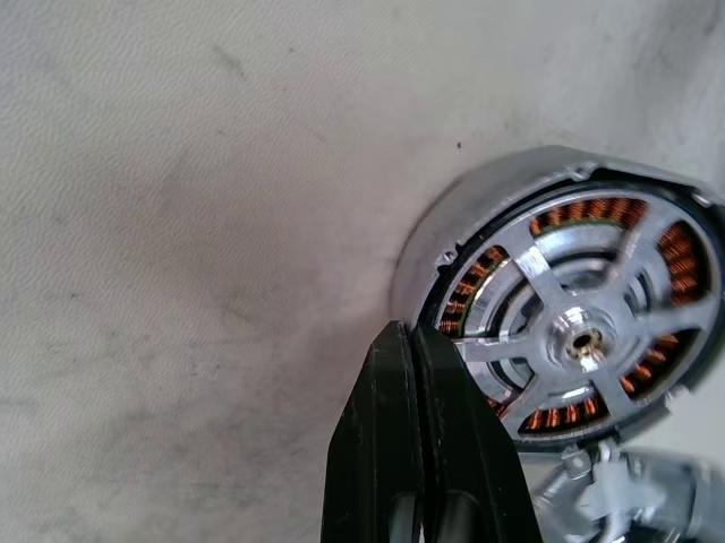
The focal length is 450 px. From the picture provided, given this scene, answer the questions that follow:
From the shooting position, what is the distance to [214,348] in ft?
0.35

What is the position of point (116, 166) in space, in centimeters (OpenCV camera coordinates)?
(-4.6, -2.0, 8.5)

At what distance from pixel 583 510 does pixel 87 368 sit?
5.20 inches

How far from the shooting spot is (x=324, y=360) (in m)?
0.12

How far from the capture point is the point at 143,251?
0.302ft

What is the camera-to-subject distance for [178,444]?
0.11m

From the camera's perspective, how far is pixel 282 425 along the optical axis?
121mm

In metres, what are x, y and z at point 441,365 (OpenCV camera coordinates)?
(0.015, 0.017, 0.080)

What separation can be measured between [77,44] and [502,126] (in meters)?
0.10

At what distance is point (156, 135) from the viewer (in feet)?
0.28

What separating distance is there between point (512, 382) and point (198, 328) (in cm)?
7.8

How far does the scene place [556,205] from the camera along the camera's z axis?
0.10 meters

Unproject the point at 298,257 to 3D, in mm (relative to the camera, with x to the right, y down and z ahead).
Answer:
(-14, -3, 106)

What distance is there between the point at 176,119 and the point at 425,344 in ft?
0.21

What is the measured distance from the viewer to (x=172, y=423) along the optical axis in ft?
0.35

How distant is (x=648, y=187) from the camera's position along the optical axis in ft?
0.32

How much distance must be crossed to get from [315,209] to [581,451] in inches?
3.80

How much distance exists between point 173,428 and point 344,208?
0.222 ft

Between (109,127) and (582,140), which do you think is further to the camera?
(582,140)

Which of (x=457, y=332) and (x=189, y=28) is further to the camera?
(x=457, y=332)

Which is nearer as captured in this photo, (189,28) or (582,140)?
(189,28)
